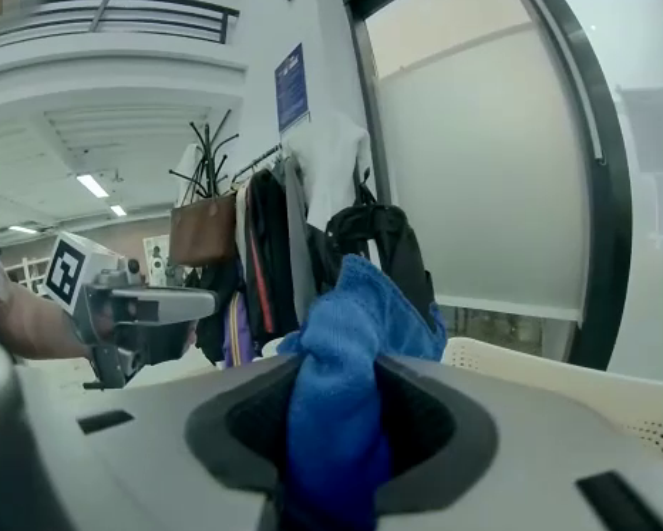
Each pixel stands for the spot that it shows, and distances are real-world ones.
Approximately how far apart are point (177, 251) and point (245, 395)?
3.362ft

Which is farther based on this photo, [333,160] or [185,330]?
[333,160]

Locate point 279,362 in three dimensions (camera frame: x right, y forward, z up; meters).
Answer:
(-0.024, 0.096, -0.046)

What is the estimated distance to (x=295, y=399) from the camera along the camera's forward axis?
94 mm

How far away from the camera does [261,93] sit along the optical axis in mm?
1228

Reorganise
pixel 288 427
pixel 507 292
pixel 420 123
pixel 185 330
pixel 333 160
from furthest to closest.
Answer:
1. pixel 420 123
2. pixel 507 292
3. pixel 333 160
4. pixel 185 330
5. pixel 288 427

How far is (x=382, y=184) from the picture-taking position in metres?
1.05

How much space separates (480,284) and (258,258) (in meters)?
0.98

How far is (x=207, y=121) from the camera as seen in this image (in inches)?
81.67

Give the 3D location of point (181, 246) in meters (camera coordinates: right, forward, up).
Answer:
(-0.664, 0.844, 0.073)

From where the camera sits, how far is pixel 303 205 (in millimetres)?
713

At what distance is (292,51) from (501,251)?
1.52m

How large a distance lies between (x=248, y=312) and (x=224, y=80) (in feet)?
6.15

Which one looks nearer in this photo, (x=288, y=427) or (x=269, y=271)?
(x=288, y=427)

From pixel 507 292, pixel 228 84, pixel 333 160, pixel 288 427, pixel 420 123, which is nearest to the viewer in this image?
pixel 288 427

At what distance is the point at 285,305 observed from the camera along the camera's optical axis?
802mm

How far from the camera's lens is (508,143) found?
0.62m

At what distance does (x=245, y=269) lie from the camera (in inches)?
35.15

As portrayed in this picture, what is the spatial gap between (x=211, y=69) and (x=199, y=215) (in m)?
1.51

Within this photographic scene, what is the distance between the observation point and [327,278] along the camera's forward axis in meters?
0.58

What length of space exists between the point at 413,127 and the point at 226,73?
167.4cm

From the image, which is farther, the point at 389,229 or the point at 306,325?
the point at 389,229

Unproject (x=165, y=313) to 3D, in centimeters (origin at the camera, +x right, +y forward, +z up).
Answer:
(-15.6, 17.5, -4.8)
